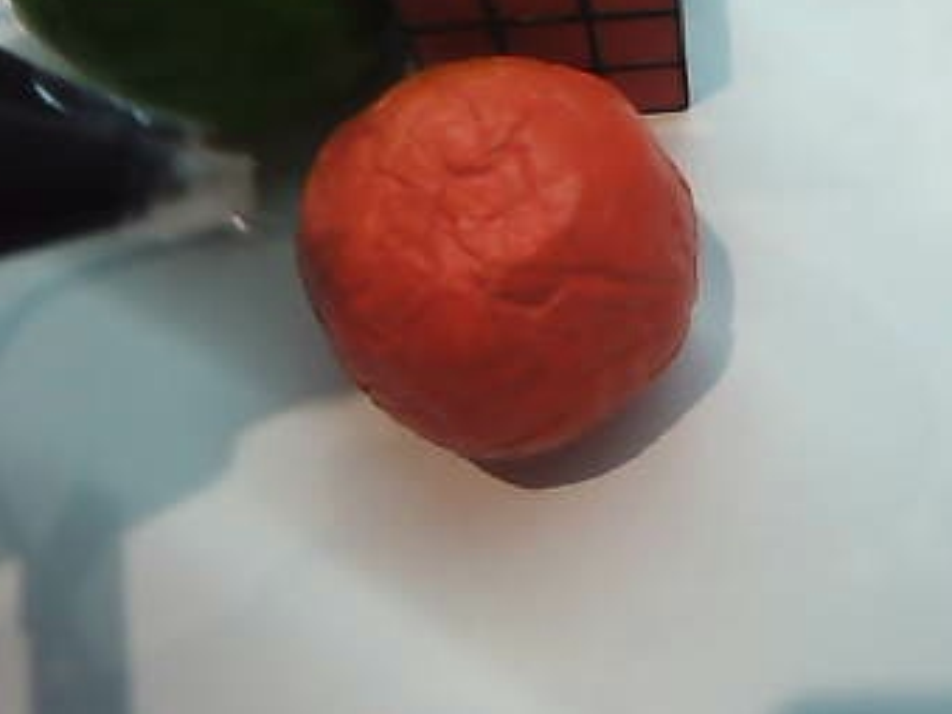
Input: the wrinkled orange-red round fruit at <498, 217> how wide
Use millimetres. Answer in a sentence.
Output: The wrinkled orange-red round fruit at <498, 217> measures 65 millimetres across.
